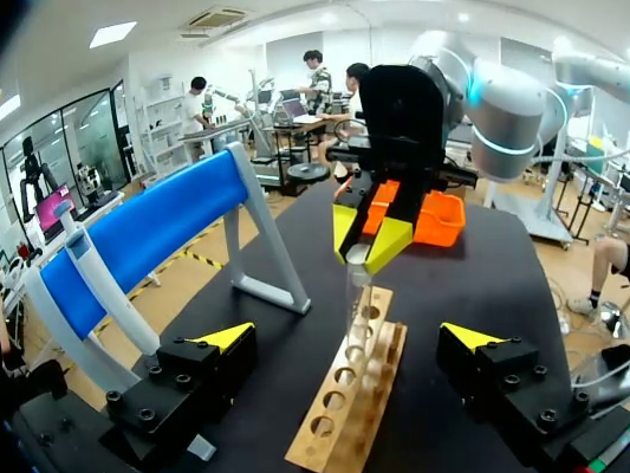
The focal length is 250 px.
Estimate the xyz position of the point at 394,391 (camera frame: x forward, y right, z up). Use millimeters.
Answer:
(270, 97, -204)

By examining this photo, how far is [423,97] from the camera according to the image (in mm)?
148

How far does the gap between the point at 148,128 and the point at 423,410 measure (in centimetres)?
466.7

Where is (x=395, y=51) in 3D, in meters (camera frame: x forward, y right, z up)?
(3.783, 1.464, 3.681)

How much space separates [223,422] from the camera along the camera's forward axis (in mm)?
250

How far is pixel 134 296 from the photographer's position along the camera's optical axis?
1.553 metres

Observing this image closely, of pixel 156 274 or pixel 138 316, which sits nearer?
pixel 138 316

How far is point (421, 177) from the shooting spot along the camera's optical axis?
0.188 meters

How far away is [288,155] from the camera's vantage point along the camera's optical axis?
2.735 metres

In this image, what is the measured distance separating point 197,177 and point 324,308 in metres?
0.283

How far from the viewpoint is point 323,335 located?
0.365 metres

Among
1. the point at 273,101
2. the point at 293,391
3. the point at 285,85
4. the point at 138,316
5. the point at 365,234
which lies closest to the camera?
the point at 138,316

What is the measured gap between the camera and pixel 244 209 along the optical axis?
99.81 inches

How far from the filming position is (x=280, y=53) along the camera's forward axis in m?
4.894

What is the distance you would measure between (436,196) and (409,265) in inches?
8.94

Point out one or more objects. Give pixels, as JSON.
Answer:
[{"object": "tube", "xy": [356, 308]}]

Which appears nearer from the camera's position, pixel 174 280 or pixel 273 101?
pixel 174 280

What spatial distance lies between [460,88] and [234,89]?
6014 millimetres
